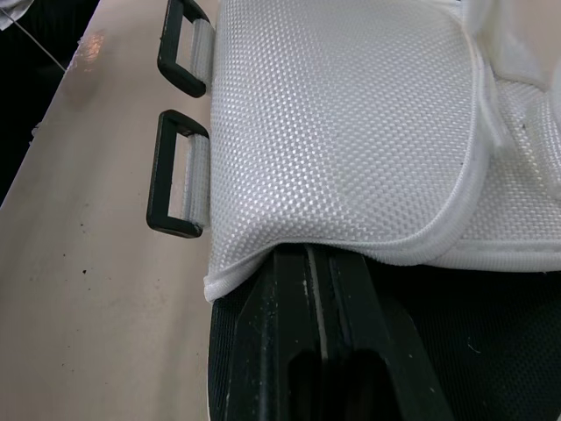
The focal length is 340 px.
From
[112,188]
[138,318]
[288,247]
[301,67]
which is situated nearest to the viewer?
[288,247]

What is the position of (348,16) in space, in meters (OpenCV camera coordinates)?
(0.022, -0.061, 0.108)

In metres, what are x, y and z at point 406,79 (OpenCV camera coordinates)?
(0.035, -0.036, 0.094)

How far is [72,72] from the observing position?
25.0 cm

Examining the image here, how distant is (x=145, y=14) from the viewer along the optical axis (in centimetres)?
27.6

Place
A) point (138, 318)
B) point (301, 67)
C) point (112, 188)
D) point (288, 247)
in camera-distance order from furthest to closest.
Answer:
point (112, 188) > point (138, 318) > point (301, 67) > point (288, 247)

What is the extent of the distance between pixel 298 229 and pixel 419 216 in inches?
1.04

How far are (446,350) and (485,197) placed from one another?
0.138ft

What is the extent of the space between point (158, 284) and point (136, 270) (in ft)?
0.04

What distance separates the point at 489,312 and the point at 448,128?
51 millimetres

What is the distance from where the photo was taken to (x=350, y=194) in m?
0.07

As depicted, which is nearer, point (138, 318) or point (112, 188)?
point (138, 318)

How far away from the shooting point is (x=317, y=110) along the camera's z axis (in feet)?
0.28

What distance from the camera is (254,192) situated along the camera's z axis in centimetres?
7.8

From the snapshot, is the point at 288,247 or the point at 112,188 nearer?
the point at 288,247

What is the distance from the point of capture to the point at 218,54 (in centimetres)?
11.5

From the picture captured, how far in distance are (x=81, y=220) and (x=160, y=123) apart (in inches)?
3.15

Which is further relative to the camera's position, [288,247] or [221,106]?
[221,106]

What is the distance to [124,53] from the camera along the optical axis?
247 mm

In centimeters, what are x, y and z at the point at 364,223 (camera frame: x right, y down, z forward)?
(1.8, 0.2, 7.1)

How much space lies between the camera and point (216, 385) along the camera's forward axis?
9.9 cm

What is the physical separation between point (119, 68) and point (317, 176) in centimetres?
21.8

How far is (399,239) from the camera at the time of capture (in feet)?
0.24
